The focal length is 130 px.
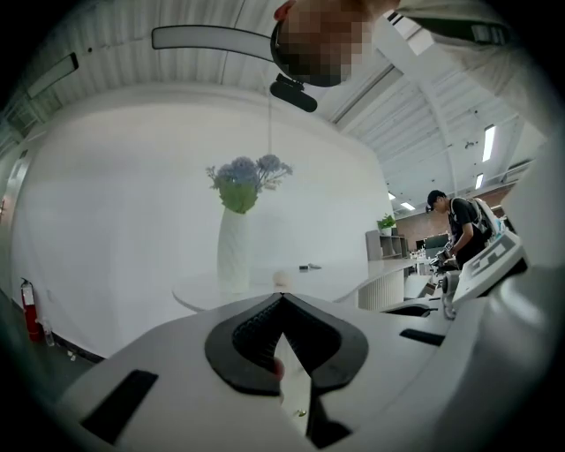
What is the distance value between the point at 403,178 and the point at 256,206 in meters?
4.150

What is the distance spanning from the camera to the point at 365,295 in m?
0.654

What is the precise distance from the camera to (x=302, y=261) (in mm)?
882

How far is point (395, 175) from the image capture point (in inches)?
105.20

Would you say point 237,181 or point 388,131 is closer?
point 237,181

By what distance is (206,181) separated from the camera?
73.3 cm

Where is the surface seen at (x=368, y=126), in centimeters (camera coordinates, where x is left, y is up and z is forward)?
(-132.9, 154.0, 154.5)

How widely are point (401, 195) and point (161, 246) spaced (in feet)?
19.850

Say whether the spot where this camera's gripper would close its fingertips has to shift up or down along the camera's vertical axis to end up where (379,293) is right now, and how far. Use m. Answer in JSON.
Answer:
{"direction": "down", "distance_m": 0.322}

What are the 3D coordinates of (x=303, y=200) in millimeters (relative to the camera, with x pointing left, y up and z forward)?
(-162, 198, 997)

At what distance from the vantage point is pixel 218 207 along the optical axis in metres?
0.736

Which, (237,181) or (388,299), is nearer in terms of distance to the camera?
(237,181)

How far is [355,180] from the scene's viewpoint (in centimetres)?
139.3

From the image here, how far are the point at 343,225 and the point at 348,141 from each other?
1.337 metres

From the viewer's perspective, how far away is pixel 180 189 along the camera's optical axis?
0.660 m

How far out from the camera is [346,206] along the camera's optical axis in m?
1.206

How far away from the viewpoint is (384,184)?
1.794 meters

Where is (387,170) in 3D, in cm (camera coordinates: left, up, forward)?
(-255.0, 134.9, 257.1)

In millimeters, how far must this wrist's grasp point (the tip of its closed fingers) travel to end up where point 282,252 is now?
738

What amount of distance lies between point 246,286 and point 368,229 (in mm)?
1448

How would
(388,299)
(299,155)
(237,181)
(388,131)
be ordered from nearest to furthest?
(237,181) → (388,299) → (299,155) → (388,131)

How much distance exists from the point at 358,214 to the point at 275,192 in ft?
3.018

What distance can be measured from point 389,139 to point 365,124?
62.9 cm

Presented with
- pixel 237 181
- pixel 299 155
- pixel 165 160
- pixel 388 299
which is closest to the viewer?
pixel 237 181

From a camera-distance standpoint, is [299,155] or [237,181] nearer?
[237,181]

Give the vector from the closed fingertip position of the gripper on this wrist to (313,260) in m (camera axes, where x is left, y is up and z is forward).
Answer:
(-0.220, -0.191, 0.813)

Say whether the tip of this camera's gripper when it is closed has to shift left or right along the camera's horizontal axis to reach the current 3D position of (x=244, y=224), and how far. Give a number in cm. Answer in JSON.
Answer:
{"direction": "left", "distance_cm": 9.0}
